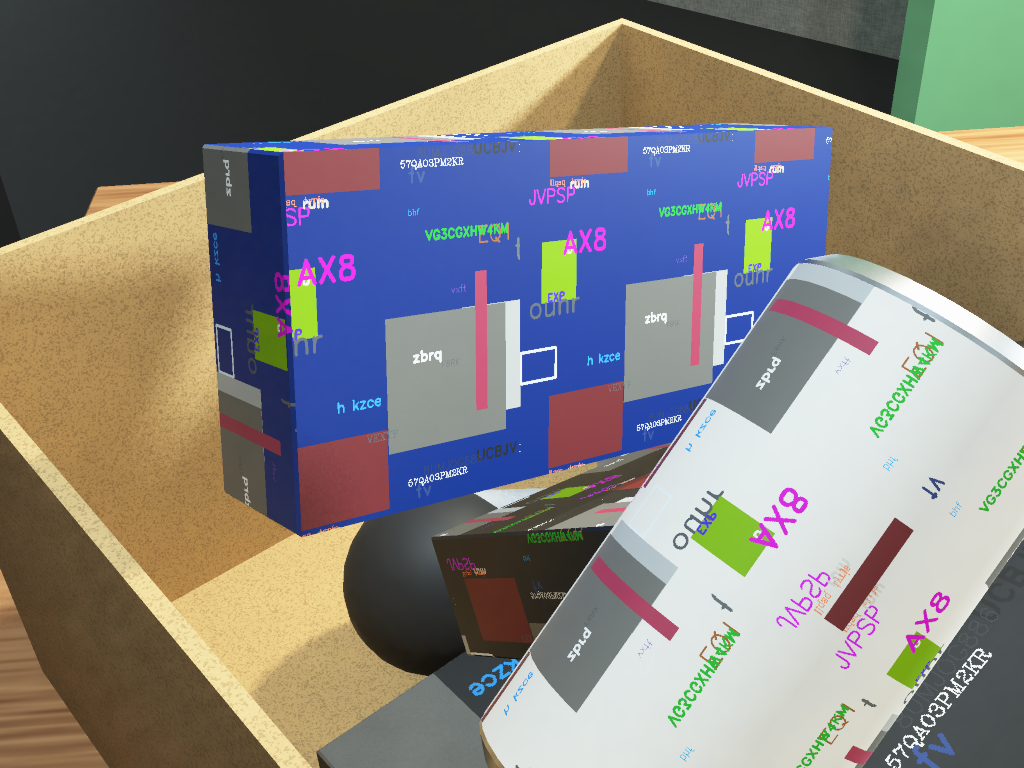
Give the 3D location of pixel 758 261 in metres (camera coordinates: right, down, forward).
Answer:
(0.071, -0.035, 0.355)

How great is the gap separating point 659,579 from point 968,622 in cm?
9.9

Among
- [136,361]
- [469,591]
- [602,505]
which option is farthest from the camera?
[136,361]

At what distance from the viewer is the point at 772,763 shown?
217mm

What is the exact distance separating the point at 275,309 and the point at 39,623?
0.658 feet

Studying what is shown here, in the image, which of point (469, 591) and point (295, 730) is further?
point (295, 730)

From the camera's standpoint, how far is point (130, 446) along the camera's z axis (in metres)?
0.44

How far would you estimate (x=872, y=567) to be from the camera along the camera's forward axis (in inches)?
8.47

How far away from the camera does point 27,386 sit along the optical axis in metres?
0.40

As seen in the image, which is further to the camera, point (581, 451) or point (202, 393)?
point (202, 393)

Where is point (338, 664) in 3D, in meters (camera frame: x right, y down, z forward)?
(-0.064, 0.104, 0.456)

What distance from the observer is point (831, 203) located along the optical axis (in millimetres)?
458

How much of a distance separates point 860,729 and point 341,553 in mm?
309

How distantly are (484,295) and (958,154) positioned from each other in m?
0.20

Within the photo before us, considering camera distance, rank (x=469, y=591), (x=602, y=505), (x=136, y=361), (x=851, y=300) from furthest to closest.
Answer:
(x=136, y=361)
(x=469, y=591)
(x=602, y=505)
(x=851, y=300)

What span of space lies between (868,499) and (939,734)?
0.09m

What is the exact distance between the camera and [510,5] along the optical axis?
3396 mm

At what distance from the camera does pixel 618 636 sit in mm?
226

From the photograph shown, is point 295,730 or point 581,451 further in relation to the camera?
point 295,730

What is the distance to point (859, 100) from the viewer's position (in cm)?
281.8

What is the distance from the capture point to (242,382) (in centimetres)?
28.7

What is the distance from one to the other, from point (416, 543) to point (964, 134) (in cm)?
53.8

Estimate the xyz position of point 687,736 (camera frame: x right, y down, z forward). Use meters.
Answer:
(0.031, 0.062, 0.216)
